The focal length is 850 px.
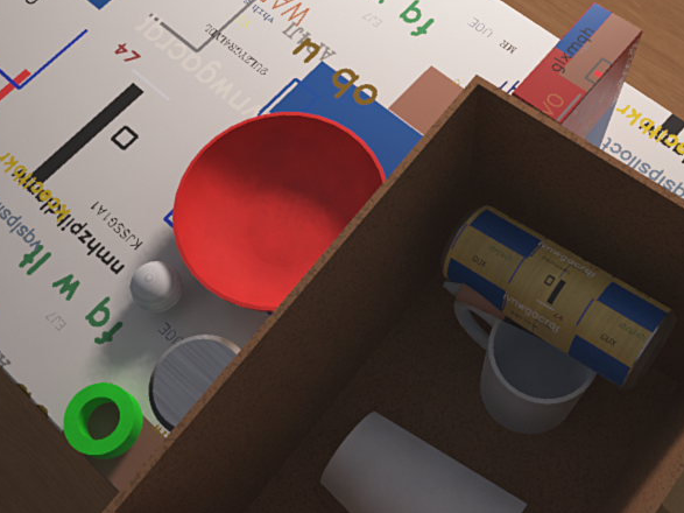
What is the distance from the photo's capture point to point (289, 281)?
2.196ft

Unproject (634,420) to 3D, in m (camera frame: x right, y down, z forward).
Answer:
(0.209, 0.117, 0.605)

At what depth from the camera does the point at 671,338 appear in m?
0.560

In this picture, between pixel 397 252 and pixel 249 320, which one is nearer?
pixel 397 252

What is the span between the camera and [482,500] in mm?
522

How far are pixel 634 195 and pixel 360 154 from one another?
0.872ft

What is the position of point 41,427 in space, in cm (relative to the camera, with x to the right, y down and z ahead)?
(-45.7, 25.9, 129.8)

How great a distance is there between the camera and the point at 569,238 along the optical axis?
54.5 cm

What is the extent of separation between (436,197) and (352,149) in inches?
6.21

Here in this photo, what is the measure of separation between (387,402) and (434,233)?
0.441 ft

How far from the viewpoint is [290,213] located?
69.2cm

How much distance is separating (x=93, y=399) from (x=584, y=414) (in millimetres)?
361

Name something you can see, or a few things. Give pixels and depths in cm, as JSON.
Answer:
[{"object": "can", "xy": [558, 295], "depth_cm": 48.1}, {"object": "cup", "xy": [421, 506], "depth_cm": 52.0}, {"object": "ball", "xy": [156, 287], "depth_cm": 64.3}, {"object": "bowl", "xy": [269, 203], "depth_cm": 69.8}]

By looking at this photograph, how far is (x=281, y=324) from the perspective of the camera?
43.9 cm

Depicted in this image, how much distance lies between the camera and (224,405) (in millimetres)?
439

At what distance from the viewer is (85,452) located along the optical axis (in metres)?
0.619
